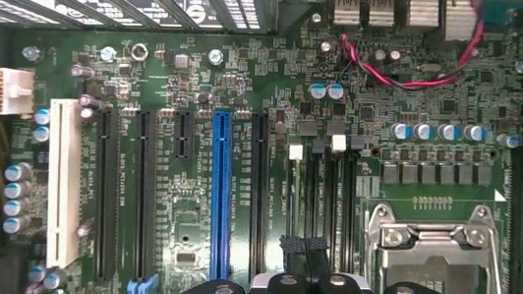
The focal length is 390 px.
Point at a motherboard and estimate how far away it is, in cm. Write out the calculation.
Location: (221, 145)
Edges: (19, 184), (514, 162)
Span in the image = √((514 − 19)² + (184 − 162)²) = 495 px
Real span ≈ 27.2 cm
Distance from the camera = focal length × real span / span in the image = 390 × 27.2 / 495 = 21.4 cm
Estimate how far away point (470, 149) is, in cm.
21.6
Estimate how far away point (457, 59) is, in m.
0.22
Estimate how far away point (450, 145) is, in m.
0.22
